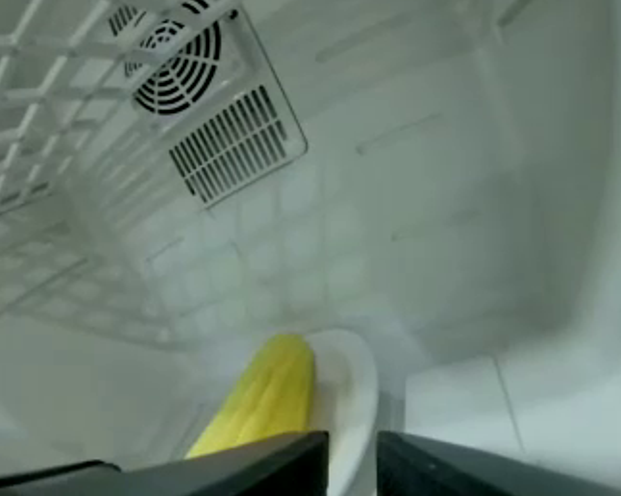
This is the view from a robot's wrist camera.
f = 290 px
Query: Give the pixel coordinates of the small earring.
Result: not in this picture
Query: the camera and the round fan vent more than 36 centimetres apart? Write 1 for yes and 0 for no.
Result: 0
